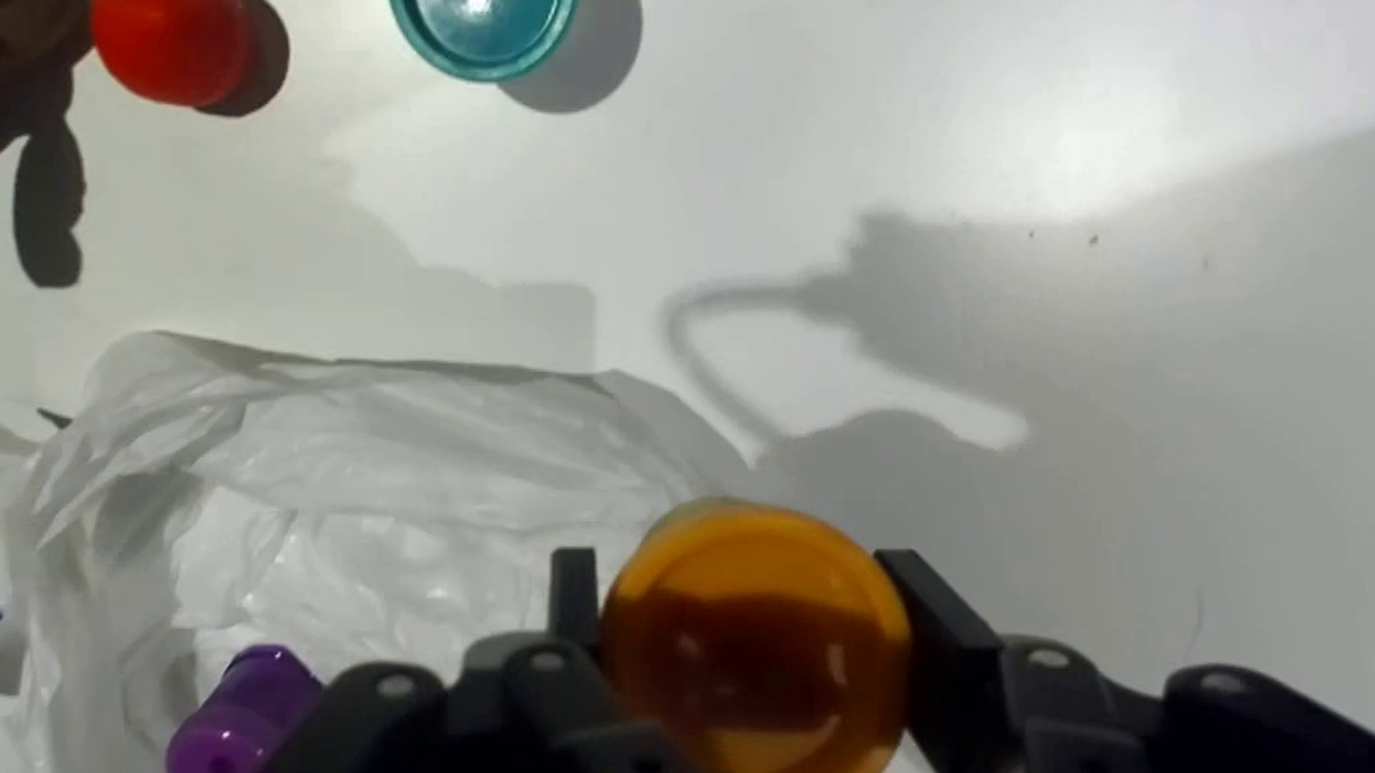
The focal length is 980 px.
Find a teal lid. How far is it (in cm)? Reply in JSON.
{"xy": [486, 31], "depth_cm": 26.2}
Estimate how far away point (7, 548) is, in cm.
30.9
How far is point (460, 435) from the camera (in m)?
0.309
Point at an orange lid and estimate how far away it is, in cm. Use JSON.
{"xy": [753, 617], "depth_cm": 14.9}
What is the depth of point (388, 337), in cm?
35.1
